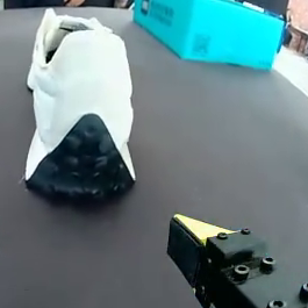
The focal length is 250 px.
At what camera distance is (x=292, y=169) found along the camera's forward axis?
0.939ft

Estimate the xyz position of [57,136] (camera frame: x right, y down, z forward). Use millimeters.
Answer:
(-62, -11, 148)

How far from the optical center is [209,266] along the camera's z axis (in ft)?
0.256

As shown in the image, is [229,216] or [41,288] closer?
[41,288]

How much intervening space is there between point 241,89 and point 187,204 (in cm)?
31.5

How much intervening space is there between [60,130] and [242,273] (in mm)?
128

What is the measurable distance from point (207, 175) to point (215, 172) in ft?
0.043

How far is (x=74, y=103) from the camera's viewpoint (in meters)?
0.135

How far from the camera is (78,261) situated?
149 mm

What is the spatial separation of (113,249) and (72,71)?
122 mm

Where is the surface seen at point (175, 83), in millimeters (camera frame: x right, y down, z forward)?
(40, -114, 391)

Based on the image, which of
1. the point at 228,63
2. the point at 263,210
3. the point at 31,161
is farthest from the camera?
the point at 228,63

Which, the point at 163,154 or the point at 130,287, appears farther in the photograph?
the point at 163,154

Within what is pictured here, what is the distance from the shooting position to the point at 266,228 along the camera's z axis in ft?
0.683

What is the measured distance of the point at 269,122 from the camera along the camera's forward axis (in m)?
0.364

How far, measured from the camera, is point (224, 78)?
460 millimetres

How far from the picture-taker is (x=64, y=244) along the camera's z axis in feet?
0.508
